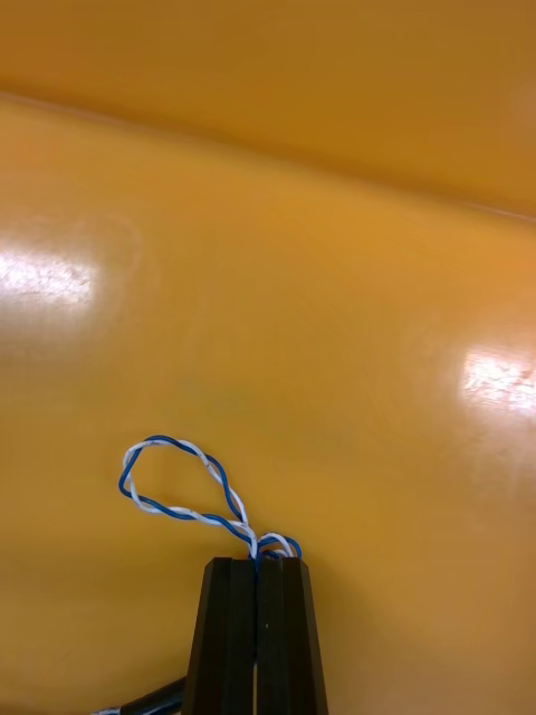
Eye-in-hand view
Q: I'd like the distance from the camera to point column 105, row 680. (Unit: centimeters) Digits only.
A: 11.9
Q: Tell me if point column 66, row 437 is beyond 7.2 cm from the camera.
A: yes
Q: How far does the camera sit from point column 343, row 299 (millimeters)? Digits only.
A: 127
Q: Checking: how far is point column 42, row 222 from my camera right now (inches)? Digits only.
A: 5.0
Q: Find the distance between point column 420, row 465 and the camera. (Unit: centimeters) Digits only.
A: 12.4
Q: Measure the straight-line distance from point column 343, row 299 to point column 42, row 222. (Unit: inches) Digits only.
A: 3.5
